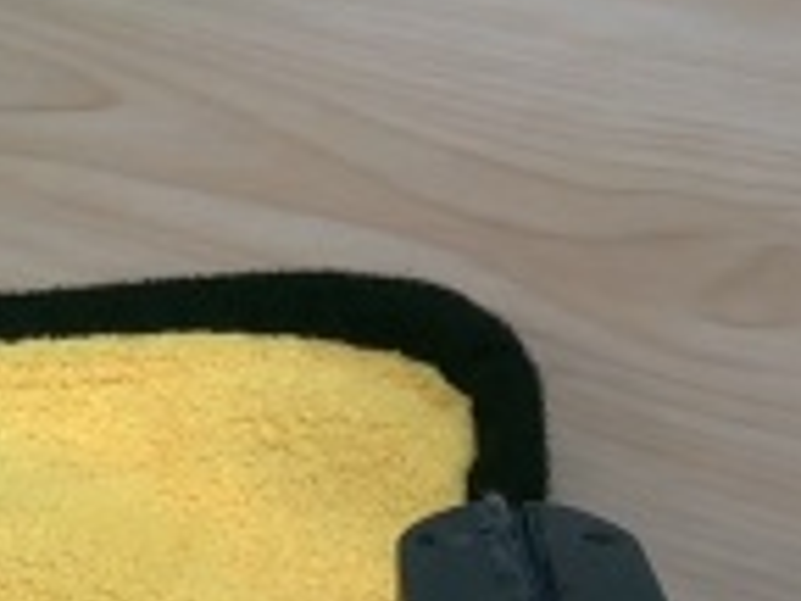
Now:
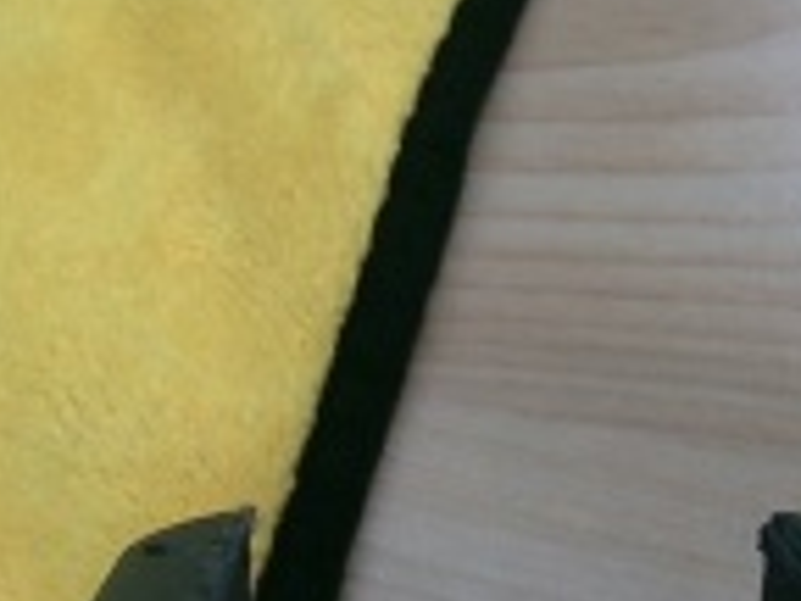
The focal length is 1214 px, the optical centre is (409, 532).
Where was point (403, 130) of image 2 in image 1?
out of view
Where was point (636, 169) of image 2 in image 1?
out of view
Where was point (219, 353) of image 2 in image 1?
out of view
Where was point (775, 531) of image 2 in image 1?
on the gripper
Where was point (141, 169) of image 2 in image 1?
out of view
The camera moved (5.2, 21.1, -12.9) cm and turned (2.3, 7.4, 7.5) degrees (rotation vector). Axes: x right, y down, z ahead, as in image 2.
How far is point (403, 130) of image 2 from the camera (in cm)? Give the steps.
Same point in image 1: out of view, so can't triangulate
Depth by eye ≈ 17.7 cm
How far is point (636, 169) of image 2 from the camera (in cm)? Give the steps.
Same point in image 1: out of view, so can't triangulate
Depth by eye ≈ 16.7 cm
